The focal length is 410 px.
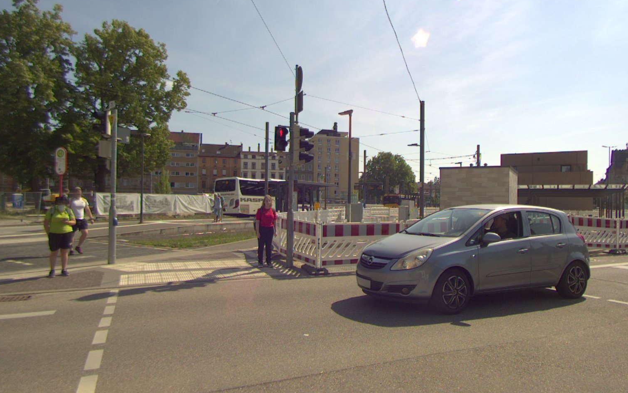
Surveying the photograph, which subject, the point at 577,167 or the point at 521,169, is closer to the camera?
the point at 521,169

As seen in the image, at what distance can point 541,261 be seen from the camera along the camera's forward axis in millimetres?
6160

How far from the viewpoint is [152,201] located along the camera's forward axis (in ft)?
109

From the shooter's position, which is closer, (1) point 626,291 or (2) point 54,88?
(1) point 626,291

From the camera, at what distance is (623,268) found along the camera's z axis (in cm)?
911

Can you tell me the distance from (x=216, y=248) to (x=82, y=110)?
42.9 metres

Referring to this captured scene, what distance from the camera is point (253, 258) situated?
1023cm

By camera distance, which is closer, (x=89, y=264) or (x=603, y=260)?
(x=89, y=264)

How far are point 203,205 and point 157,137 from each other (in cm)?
1320

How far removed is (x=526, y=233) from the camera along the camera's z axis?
6.40 meters

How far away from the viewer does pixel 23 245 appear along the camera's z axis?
41.8 feet

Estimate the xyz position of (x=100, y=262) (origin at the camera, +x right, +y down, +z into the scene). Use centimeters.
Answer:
(-483, 143, 933)

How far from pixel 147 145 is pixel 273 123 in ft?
128

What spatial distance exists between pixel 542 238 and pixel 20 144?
4554 cm

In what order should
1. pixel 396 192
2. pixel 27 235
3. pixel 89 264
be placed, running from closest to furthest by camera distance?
pixel 89 264 < pixel 27 235 < pixel 396 192

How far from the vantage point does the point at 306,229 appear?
30.4 feet

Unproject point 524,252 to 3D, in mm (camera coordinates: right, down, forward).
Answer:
(3109, 797, 6017)

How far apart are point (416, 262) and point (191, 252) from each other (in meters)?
7.16

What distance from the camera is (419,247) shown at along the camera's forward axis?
5.62 meters

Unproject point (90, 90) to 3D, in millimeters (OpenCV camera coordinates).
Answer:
(-24847, -11291, 45629)

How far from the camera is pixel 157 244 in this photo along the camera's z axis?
13347 mm

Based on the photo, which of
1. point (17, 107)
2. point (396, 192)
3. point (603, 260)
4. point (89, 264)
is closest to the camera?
point (89, 264)

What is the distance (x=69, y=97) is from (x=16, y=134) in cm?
799
